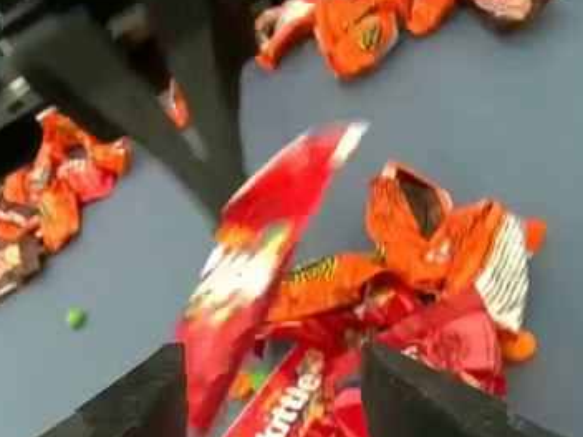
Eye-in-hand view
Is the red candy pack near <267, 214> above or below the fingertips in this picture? above
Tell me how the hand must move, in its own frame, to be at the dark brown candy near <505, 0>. right 15.1 cm, up 10.4 cm and forward 25.7 cm
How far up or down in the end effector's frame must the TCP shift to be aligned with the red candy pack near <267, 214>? up 2.1 cm
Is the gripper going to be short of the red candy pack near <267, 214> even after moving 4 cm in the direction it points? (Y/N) Y
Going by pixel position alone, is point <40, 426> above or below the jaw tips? below
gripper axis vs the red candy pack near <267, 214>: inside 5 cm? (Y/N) Y
